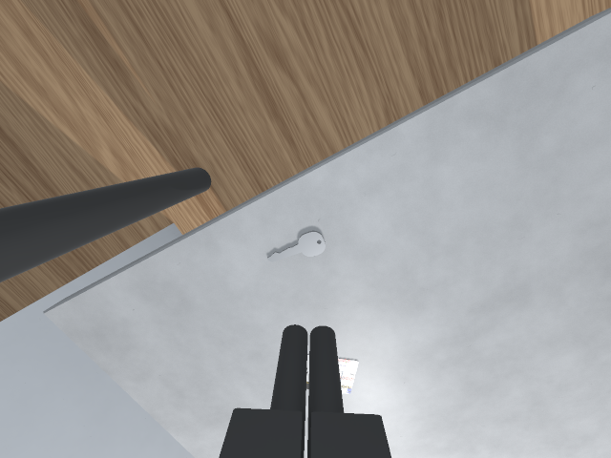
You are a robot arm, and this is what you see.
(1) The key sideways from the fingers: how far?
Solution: left by 0.3 inches
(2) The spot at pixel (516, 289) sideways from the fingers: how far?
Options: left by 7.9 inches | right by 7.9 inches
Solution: right by 7.9 inches
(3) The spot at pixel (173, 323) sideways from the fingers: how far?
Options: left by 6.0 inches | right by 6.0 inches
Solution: left by 6.0 inches
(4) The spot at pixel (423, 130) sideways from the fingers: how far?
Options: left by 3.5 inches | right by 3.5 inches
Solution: right by 3.5 inches
